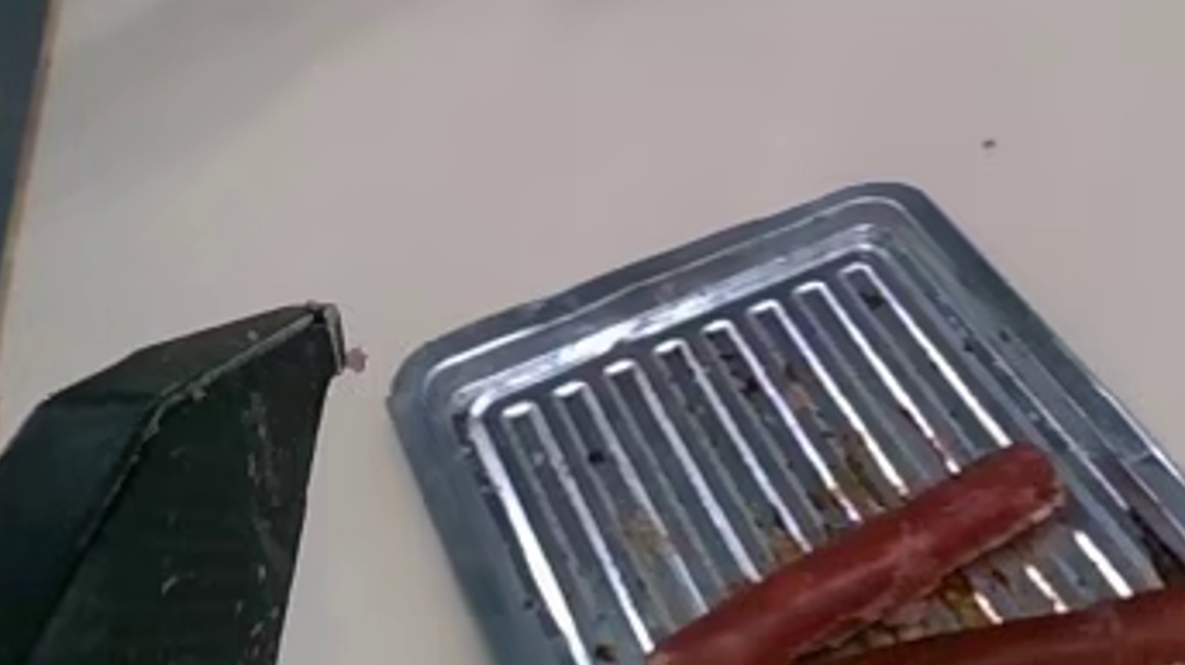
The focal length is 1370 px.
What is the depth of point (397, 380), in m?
0.299
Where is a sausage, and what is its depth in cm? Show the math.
Position in the image: (893, 559)
Opposite edges: (824, 545), (868, 623)
Apparent size = sqrt((868 - 824)**2 + (623 - 545)**2) = 90 px
Actual size ~ 1.6 cm
Depth = focal length * actual size / apparent size = 1370 * 1.6 / 90 = 24.4 cm
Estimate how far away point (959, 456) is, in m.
0.278
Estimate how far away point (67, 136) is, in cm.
38.2
